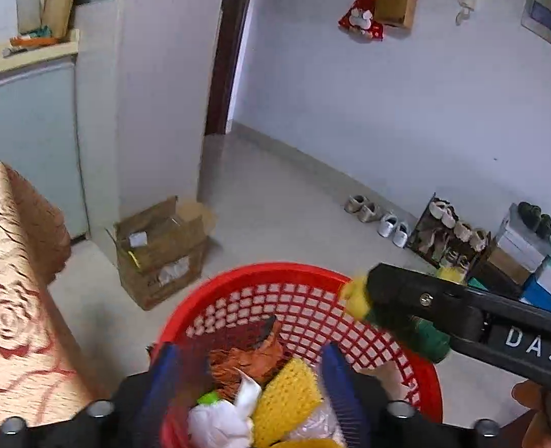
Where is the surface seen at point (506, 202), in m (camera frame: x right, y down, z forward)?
(1.270, -0.174, 1.381)

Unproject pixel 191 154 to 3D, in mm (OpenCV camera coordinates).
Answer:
(-273, -236, 1004)

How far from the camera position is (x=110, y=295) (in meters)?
0.95

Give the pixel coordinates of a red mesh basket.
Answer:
(299,285)

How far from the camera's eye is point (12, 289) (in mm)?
165

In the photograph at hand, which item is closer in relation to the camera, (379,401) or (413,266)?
(379,401)

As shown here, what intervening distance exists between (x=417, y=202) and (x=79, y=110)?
173.9 centimetres

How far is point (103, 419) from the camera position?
2.37 inches

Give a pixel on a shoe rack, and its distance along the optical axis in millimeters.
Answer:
[447,234], 1461 millimeters

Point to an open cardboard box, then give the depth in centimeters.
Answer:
(162,250), 88.6 centimeters

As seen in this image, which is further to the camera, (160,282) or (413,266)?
(413,266)

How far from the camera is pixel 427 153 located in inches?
63.21

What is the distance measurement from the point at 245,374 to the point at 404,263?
1.45m

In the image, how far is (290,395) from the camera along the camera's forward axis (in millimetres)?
209

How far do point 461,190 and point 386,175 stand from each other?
47.1 centimetres

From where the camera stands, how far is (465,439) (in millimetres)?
59

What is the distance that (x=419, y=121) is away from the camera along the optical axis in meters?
1.56

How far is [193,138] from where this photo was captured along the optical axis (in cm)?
96.6

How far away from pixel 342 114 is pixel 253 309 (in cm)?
179.9

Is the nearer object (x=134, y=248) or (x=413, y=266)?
(x=134, y=248)
